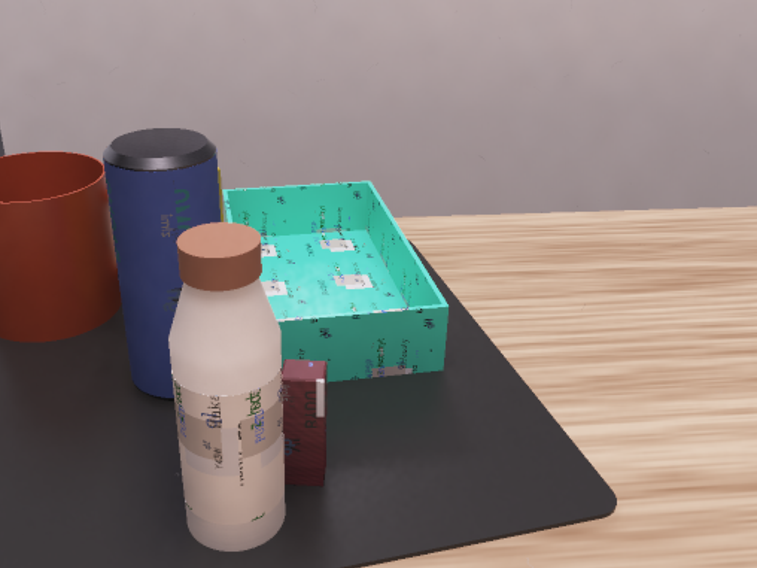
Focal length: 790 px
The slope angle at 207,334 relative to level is 72 deg.
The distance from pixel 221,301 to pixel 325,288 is 243 millimetres.
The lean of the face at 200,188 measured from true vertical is 0 deg.
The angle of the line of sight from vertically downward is 62 deg.
